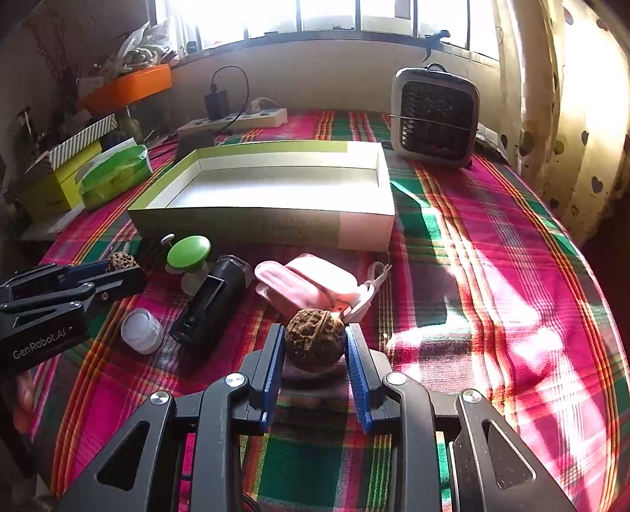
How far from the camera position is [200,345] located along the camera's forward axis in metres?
0.125

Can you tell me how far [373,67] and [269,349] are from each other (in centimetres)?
63.7

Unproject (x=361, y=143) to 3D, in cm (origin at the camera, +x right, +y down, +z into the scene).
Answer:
(5.4, -13.1, 26.9)

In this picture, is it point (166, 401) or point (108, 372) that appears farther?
point (108, 372)

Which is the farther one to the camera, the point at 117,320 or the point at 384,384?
the point at 117,320

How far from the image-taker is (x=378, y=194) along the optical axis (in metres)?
0.245

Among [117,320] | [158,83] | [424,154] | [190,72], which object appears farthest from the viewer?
[190,72]

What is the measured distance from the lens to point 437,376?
118 mm

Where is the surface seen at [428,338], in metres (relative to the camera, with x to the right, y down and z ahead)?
(0.068, 0.049, 0.135)

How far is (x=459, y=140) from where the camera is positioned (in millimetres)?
264

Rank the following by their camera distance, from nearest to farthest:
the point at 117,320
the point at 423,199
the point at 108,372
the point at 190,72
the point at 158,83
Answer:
the point at 108,372, the point at 117,320, the point at 423,199, the point at 158,83, the point at 190,72

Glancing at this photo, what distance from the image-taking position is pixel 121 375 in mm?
119

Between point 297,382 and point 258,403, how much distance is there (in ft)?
0.187

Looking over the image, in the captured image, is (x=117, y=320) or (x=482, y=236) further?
(x=482, y=236)

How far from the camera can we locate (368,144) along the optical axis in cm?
26.8

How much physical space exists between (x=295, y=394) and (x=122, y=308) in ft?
0.512

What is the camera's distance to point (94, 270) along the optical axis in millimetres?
135

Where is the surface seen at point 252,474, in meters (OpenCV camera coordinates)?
(-0.030, 0.105, 0.085)

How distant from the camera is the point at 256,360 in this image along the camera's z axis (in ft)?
0.293

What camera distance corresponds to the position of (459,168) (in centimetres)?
29.3

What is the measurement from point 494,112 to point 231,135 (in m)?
0.590

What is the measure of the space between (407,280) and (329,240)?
6.4cm

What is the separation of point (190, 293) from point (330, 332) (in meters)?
0.115
